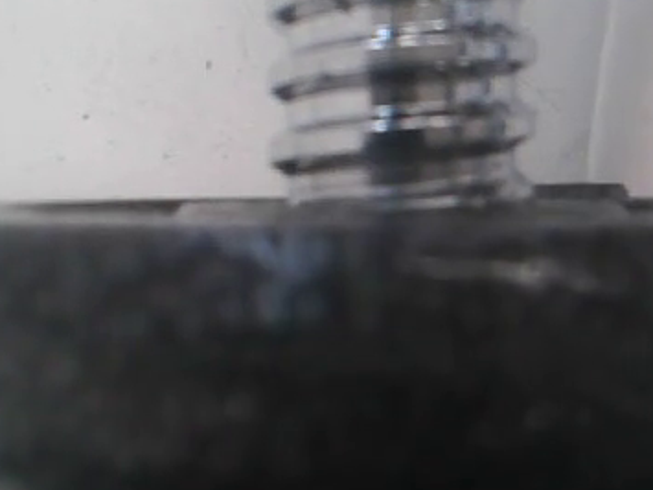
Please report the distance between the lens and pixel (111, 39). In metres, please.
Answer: Depth: 0.147 metres.
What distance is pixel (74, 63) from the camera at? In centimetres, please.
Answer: Around 14.8 centimetres.
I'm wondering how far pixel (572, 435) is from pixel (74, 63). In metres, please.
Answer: Around 0.106 metres, point to point.
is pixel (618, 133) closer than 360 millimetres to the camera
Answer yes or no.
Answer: yes
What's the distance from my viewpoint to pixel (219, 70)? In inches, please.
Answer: 5.7 inches from the camera.
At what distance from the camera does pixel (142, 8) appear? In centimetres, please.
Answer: The camera is 14.6 centimetres from pixel (142, 8).
